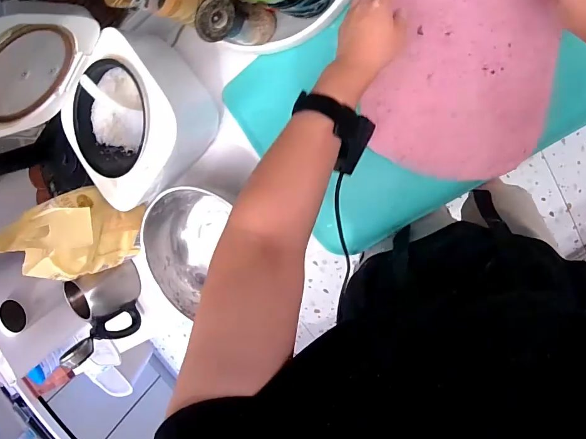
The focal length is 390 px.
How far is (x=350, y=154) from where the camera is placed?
414 mm

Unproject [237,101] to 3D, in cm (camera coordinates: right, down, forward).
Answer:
(-9.4, -18.3, 59.2)

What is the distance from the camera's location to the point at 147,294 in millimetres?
849

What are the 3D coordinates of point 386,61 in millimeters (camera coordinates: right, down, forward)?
(98, -174, 389)

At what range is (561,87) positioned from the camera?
41.2 centimetres

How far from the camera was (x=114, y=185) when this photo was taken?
1.812 feet

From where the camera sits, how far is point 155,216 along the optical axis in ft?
2.10

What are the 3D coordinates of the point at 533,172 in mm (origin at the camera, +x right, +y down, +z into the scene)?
(847, -161, 1168)

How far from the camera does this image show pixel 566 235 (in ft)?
3.90

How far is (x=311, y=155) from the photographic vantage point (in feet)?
1.13

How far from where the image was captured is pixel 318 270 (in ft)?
5.20

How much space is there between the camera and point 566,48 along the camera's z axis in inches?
15.06
